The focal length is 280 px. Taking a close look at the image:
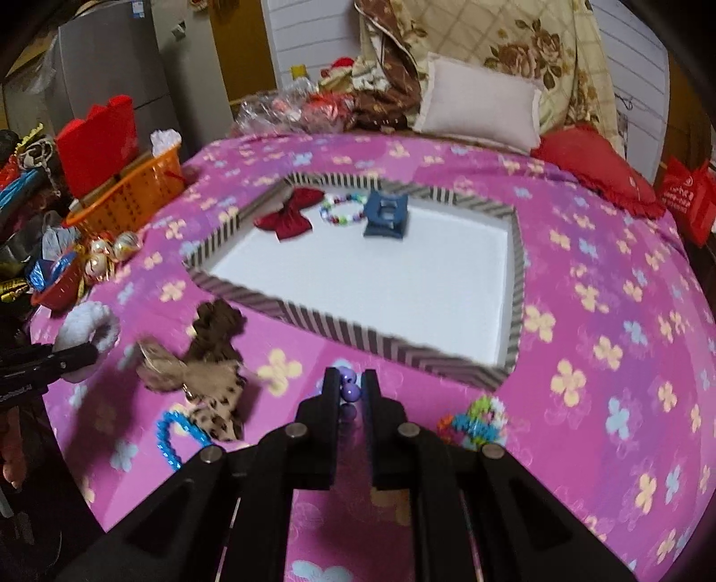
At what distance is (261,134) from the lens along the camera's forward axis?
2.364 feet

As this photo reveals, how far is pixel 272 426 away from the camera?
181 millimetres

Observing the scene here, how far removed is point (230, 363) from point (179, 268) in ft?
0.751

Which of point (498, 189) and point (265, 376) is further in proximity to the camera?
point (498, 189)

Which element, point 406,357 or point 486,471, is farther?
point 406,357

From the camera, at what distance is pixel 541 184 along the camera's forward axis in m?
0.389

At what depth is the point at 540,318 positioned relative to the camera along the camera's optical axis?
0.211 meters

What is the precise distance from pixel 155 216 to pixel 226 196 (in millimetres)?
192

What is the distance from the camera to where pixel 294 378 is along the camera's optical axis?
0.206 m

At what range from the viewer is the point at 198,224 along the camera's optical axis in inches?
15.27

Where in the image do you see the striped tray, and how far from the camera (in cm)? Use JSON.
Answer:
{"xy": [358, 329], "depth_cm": 18.7}

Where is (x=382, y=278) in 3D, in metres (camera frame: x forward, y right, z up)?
(0.263, 0.036, 0.027)

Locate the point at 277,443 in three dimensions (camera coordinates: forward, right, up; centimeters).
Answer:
(6.6, -1.8, -3.7)

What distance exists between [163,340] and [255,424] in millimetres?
151

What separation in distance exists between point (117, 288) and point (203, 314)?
0.260 meters

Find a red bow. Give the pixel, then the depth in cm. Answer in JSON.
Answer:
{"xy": [288, 217], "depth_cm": 33.0}

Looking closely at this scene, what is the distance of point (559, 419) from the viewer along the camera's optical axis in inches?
5.91

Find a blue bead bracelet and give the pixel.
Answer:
(164, 437)

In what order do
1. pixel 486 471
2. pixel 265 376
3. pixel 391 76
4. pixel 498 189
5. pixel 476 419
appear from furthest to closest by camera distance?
pixel 391 76, pixel 498 189, pixel 265 376, pixel 476 419, pixel 486 471

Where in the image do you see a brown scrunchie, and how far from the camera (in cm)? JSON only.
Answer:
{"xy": [219, 323], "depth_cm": 22.2}

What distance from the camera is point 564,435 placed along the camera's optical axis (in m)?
0.141

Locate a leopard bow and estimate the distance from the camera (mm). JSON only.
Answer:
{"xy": [210, 384], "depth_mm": 171}

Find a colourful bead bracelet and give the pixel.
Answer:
[476, 418]
